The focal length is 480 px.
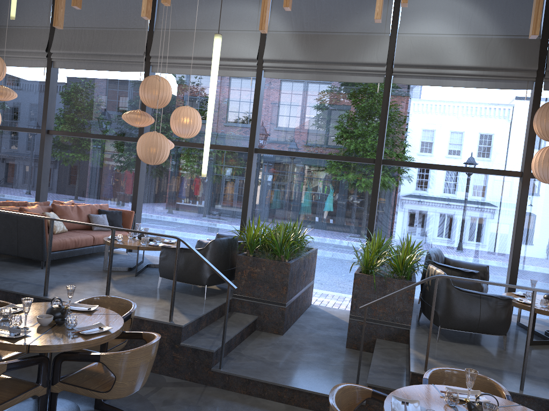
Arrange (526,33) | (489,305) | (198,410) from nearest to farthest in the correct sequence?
(198,410) → (489,305) → (526,33)

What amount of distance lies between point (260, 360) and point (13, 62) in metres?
7.78

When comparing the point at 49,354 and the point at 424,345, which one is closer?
the point at 49,354

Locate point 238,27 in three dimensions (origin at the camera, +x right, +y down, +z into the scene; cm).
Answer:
(-59, -296, 787)

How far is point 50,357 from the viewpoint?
372 cm

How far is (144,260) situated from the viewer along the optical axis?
7.82 metres

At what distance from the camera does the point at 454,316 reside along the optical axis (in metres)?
4.95

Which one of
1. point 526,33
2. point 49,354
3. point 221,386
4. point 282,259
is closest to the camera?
point 49,354

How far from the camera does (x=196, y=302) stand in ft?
18.3

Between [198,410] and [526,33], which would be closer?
[198,410]

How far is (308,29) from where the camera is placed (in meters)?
7.56

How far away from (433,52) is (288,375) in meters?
5.10

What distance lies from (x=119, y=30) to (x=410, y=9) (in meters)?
5.00

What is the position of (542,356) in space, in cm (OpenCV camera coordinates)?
(279, 157, 493)

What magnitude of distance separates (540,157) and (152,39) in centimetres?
635

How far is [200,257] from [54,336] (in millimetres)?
1547

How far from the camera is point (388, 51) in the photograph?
7.21 metres

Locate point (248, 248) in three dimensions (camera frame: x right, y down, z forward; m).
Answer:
(-0.33, 0.54, 6.04)

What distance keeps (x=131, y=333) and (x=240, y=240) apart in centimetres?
390

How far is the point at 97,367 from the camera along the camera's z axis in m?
3.72

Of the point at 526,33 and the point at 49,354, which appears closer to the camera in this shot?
the point at 49,354

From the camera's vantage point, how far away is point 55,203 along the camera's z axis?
873 cm

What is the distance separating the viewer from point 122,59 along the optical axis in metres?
8.42
